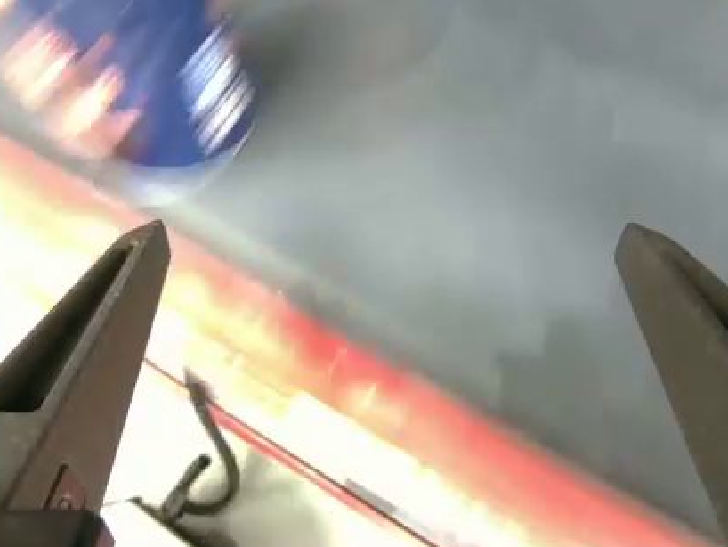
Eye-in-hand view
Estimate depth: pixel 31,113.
Roughly 213 millimeters from the viewpoint.
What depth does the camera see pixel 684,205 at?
Estimated at 201 millimeters.
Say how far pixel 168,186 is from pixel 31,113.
That's roughly 67 millimeters.
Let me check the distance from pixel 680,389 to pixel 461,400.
About 78 millimeters, straight-line.
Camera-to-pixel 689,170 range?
206 millimeters.
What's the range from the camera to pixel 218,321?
That's 198 millimeters.
